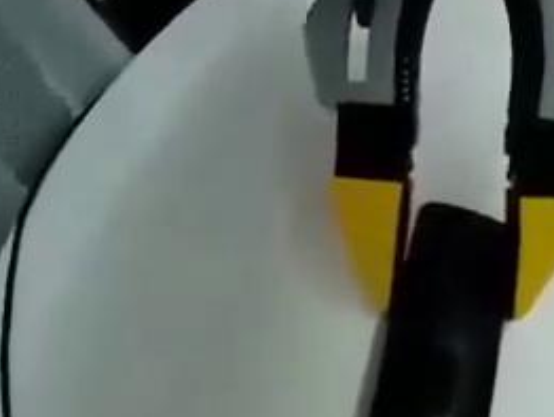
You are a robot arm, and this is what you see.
What's the depth of point (512, 407) in this frame?
4.8 inches
Along the optical axis, what's the offset from point (394, 255) to point (354, 39)?
4.2 inches
nearer the camera? point (142, 151) or point (328, 210)
point (328, 210)
Tell me how far into the scene point (275, 303) sits, measured from the camera.
6.4 inches
Roughly how far is point (275, 303) from point (512, 407) in the actual scene?
3.7 inches
Give me the direct distance from point (394, 255) to point (354, 39).
6.2 inches
